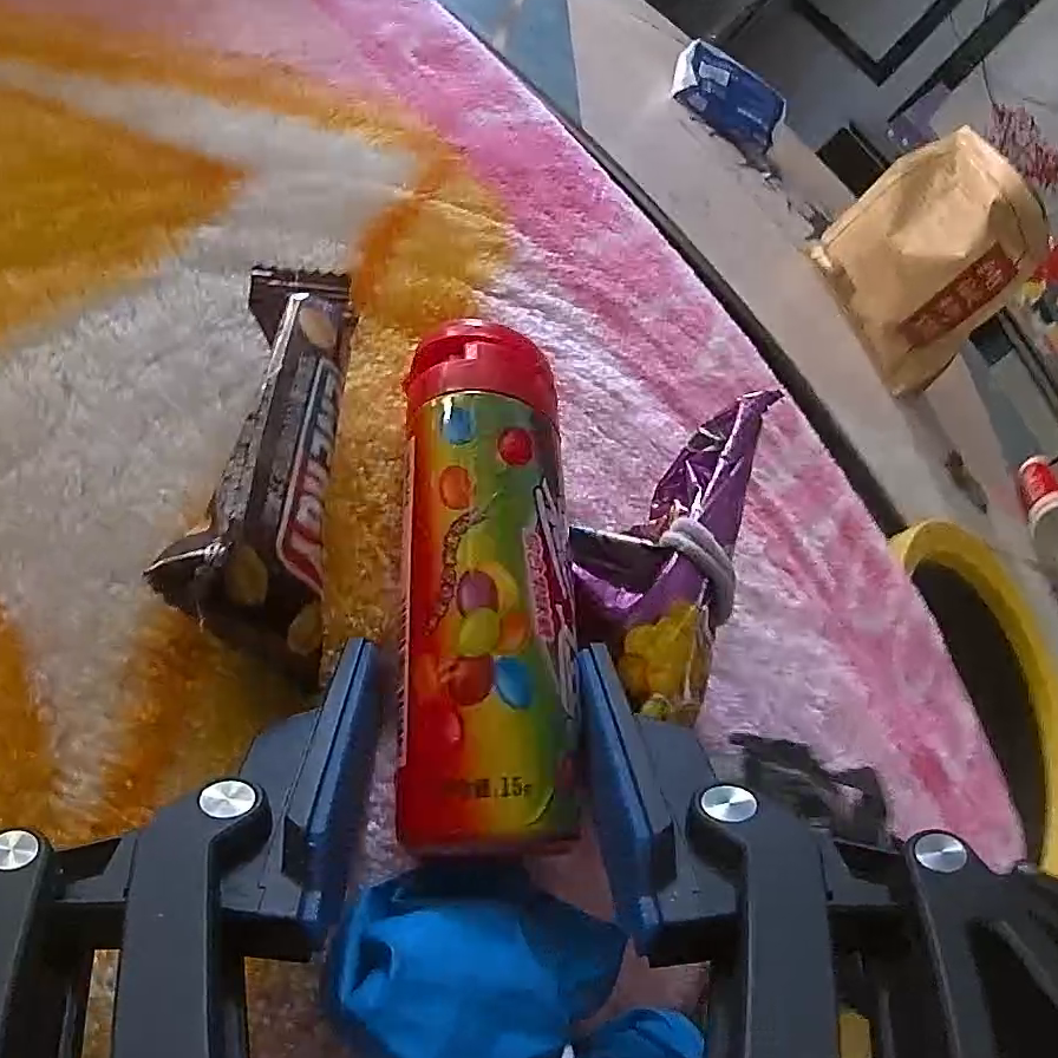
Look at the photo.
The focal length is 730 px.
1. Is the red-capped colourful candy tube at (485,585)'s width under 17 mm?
no
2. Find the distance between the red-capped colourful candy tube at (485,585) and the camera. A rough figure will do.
roughly 11 cm
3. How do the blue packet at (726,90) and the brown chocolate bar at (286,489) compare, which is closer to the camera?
the brown chocolate bar
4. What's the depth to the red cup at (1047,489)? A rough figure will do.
roughly 71 cm
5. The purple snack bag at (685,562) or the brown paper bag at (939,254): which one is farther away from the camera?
the brown paper bag
